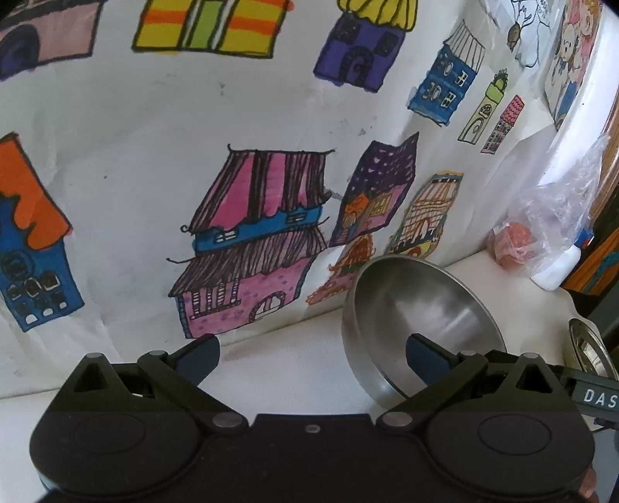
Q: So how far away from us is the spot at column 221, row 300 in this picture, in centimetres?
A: 14.0 centimetres.
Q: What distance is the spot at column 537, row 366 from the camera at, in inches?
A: The spot at column 537, row 366 sits about 2.8 inches away.
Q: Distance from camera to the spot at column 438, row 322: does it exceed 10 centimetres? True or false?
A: True
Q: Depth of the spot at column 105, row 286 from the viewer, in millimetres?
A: Its depth is about 91 millimetres.
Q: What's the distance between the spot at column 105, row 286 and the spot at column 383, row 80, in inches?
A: That's roughly 5.3 inches.
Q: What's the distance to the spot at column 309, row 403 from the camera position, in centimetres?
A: About 15.6 centimetres.
